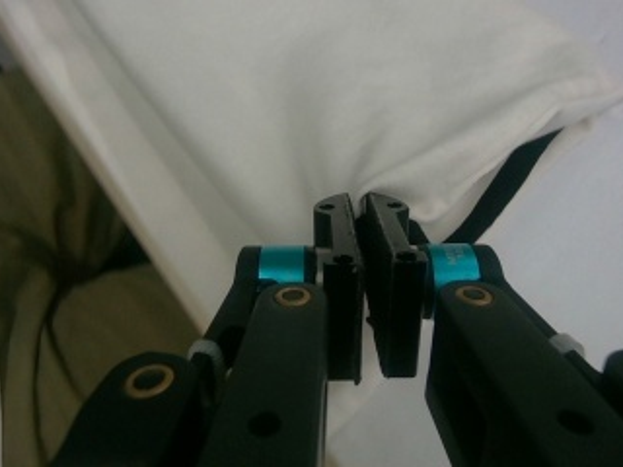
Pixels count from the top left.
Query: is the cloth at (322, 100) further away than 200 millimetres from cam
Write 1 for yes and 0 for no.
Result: 0
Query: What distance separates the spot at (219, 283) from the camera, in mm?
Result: 154 millimetres
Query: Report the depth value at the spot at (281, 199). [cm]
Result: 15.4 centimetres
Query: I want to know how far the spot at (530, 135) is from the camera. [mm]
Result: 165 millimetres
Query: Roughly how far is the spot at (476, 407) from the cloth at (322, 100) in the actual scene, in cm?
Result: 13.6 centimetres
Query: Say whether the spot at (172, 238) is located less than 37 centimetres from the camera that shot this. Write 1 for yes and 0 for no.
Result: 1
